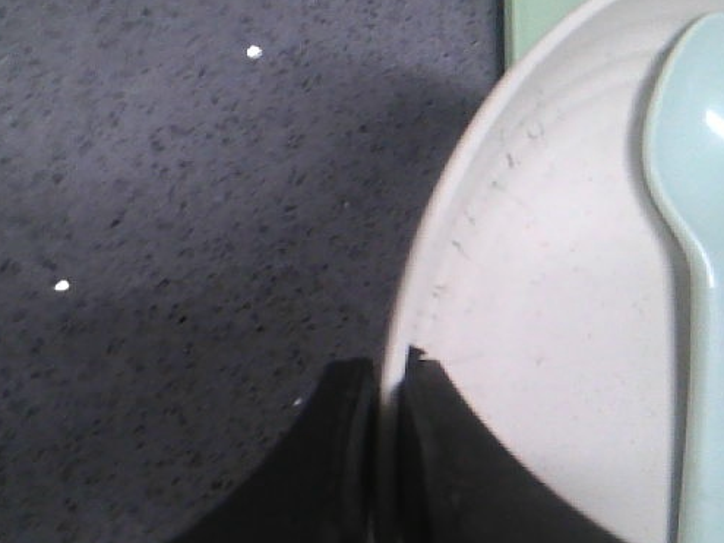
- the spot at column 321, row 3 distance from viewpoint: 28.3 centimeters.
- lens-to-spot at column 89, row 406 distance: 20.8 centimeters.
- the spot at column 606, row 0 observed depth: 13.8 centimeters.
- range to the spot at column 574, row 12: 13.7 centimeters.
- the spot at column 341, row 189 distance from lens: 26.8 centimeters.
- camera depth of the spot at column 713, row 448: 17.3 centimeters.
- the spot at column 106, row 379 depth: 21.2 centimeters.
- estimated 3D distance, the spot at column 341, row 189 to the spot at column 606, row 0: 14.3 centimeters.
